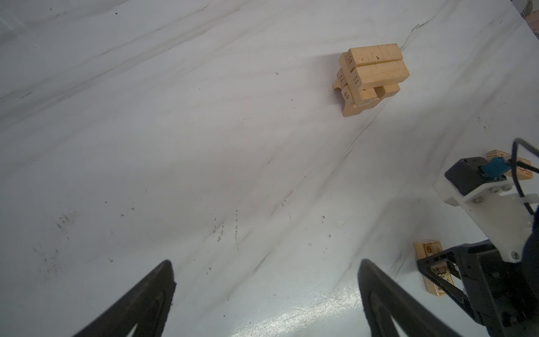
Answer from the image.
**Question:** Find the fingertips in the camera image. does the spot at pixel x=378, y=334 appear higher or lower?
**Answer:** lower

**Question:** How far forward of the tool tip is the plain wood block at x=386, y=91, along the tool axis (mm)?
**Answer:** 214 mm

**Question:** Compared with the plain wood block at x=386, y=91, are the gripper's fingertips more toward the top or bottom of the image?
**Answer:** bottom

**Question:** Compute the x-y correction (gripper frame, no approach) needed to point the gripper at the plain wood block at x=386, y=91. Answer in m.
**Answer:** 0.170 m to the right, 0.053 m up

